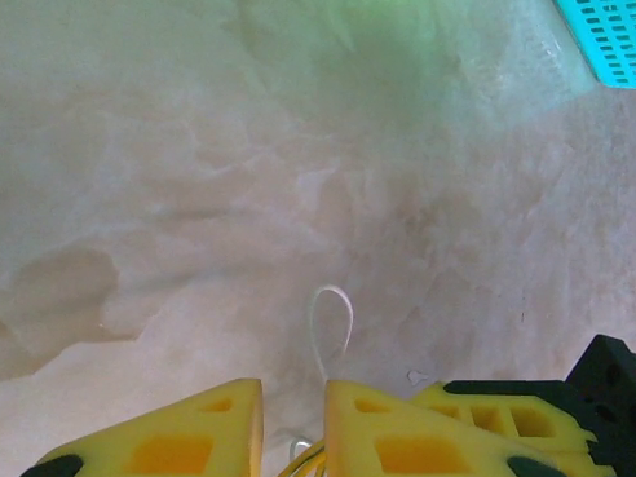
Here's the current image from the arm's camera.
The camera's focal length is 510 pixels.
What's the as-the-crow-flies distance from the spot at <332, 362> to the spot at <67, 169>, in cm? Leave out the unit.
11
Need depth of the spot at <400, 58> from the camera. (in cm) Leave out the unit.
22
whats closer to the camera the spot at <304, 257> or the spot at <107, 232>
spot at <107, 232>
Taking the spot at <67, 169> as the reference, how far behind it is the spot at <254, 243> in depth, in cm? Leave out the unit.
4
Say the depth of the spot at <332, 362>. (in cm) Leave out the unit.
19
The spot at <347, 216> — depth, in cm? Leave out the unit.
20
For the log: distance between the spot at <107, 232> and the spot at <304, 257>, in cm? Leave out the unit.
7
